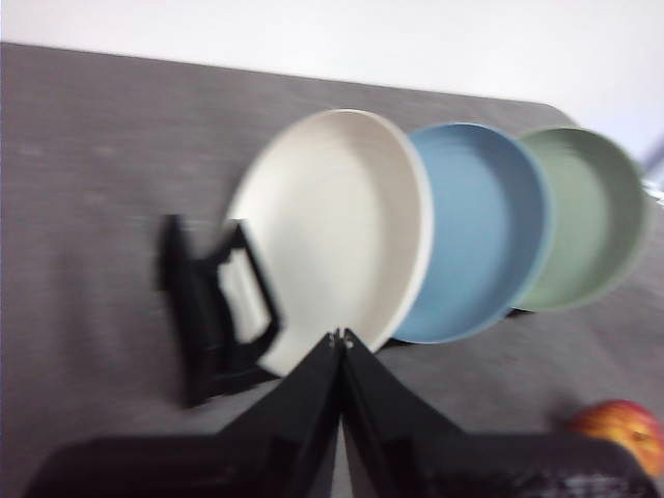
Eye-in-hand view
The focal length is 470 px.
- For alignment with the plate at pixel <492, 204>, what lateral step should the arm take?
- My estimate is 0.133 metres to the right.
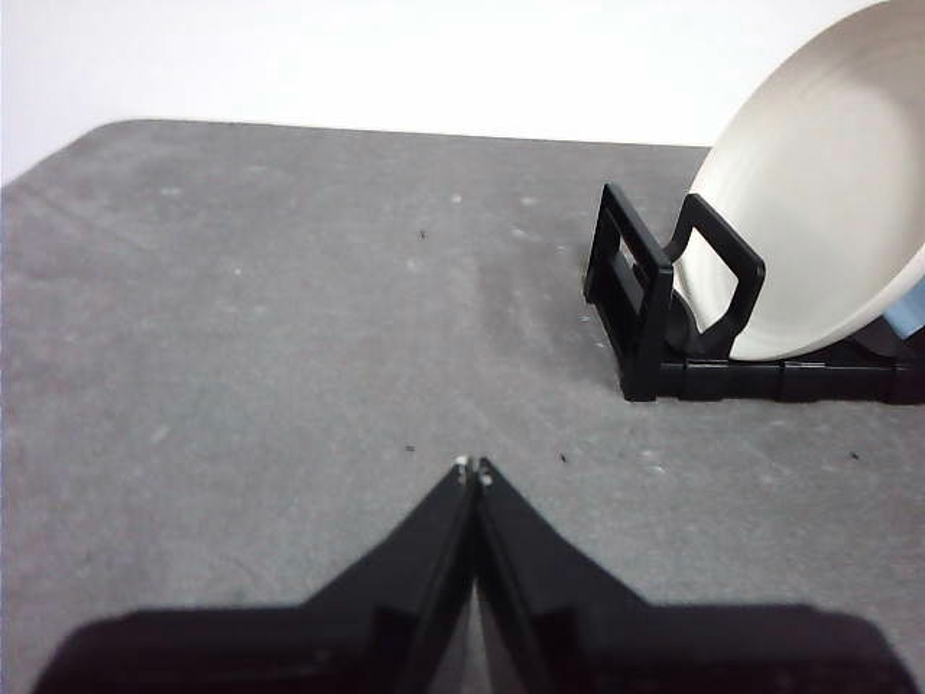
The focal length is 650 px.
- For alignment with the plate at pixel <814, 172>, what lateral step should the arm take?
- My estimate is 0.195 metres to the right.
